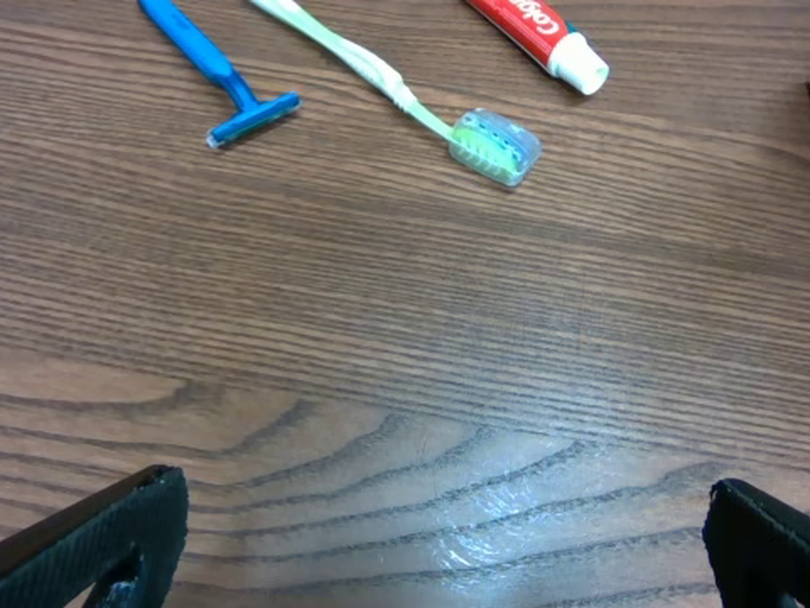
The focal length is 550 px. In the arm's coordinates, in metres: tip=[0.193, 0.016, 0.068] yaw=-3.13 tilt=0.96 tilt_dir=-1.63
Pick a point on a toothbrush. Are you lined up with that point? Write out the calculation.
Toothbrush: pixel (496, 149)
Spot straight below the gripper: (414, 545)
Offset right in the picture ~ 0.029 m
Offset up in the picture ~ 0.152 m
Picture right, in the arm's axes = (cos(yaw), sin(yaw)) = (cos(-3.13), sin(-3.13)) = (-1.000, -0.012)
Picture up, in the arm's axes = (-sin(yaw), cos(yaw)) = (0.012, -1.000)
Move = offset right * picture right + offset up * picture up = 0.029 * (-1.000, -0.012) + 0.152 * (0.012, -1.000) = (-0.027, -0.152) m
New position = tip + move = (0.193, 0.016) + (-0.027, -0.152) = (0.166, -0.136) m
Distance to move = sqrt((-0.027)**2 + (-0.152)**2) = 0.154 m
Lined up (within 0.02 m)? 0.154 >= 0.02, so no
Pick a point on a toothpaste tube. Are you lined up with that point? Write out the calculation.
Toothpaste tube: pixel (522, 24)
Spot straight below the gripper: (414, 545)
Offset right in the picture ~ 0.045 m
Offset up in the picture ~ 0.232 m
Picture right, in the arm's axes = (cos(yaw), sin(yaw)) = (cos(-3.13), sin(-3.13)) = (-1.000, -0.012)
Picture up, in the arm's axes = (-sin(yaw), cos(yaw)) = (0.012, -1.000)
Move = offset right * picture right + offset up * picture up = 0.045 * (-1.000, -0.012) + 0.232 * (0.012, -1.000) = (-0.042, -0.233) m
New position = tip + move = (0.193, 0.016) + (-0.042, -0.233) = (0.151, -0.217) m
Distance to move = sqrt((-0.042)**2 + (-0.233)**2) = 0.237 m
Lined up (within 0.02 m)? 0.237 >= 0.02, so no
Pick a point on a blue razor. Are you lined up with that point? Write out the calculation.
Blue razor: pixel (257, 112)
Spot straight below the gripper: (414, 545)
Offset right in the picture ~ -0.071 m
Offset up in the picture ~ 0.165 m
Picture right, in the arm's axes = (cos(yaw), sin(yaw)) = (cos(-3.13), sin(-3.13)) = (-1.000, -0.012)
Picture up, in the arm's axes = (-sin(yaw), cos(yaw)) = (0.012, -1.000)
Move = offset right * picture right + offset up * picture up = -0.071 * (-1.000, -0.012) + 0.165 * (0.012, -1.000) = (0.073, -0.164) m
New position = tip + move = (0.193, 0.016) + (0.073, -0.164) = (0.266, -0.148) m
Distance to move = sqrt(0.073**2 + (-0.164)**2) = 0.180 m
Lined up (within 0.02 m)? 0.180 >= 0.02, so no
